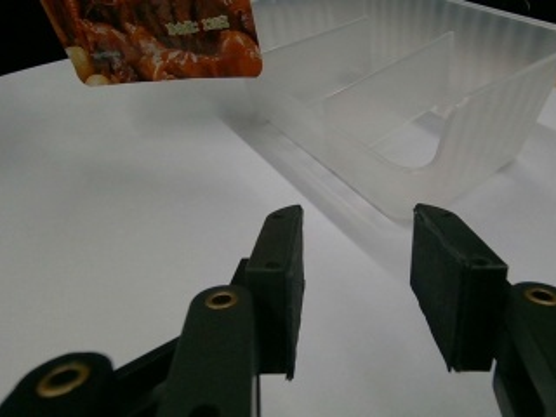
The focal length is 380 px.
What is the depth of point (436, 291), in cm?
8.6
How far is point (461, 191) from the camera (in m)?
0.256
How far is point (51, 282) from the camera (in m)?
0.231
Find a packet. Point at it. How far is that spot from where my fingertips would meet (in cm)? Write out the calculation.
Where the fingertips would meet: pixel (355, 230), depth ≈ 11.2 cm
Packet: pixel (132, 40), depth ≈ 29.5 cm
Ahead = object depth − fingertip depth = 29.5 − 11.2 = 18.3 cm
Right of the fingertips ≈ -16.1 cm
Down from the fingertips ≈ -13.8 cm
Total distance = √(ahead² + right² + down²) = √(18.3² + (-16.1)² + (-13.8)²) = 28.0 cm
